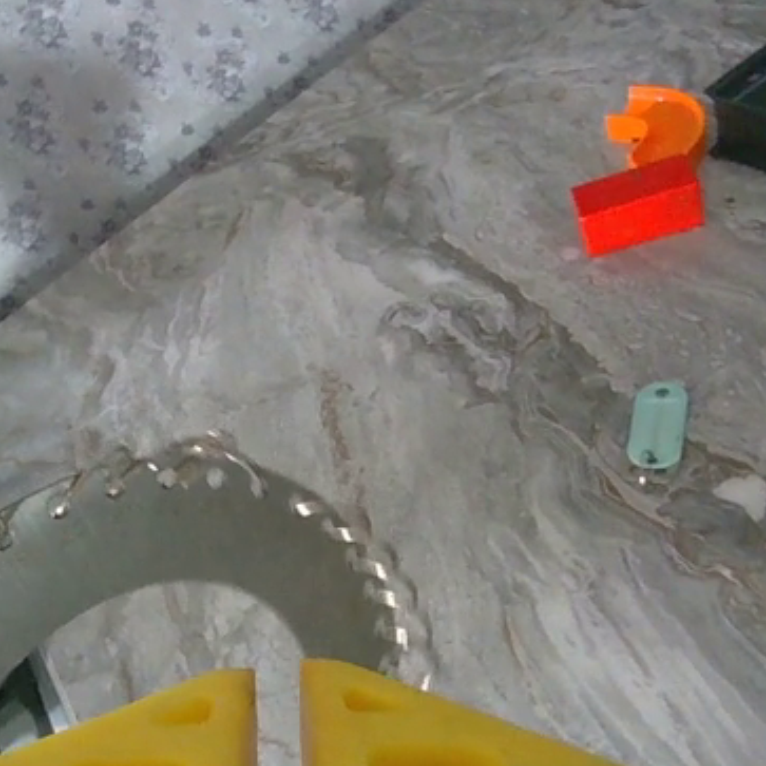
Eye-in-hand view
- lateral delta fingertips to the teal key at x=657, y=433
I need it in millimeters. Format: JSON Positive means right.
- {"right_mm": 172}
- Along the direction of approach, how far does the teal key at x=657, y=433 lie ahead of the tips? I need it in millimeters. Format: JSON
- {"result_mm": 251}
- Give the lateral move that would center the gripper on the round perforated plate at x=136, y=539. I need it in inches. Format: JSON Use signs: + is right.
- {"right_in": -1.0}
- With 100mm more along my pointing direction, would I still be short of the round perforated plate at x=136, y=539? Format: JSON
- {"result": false}
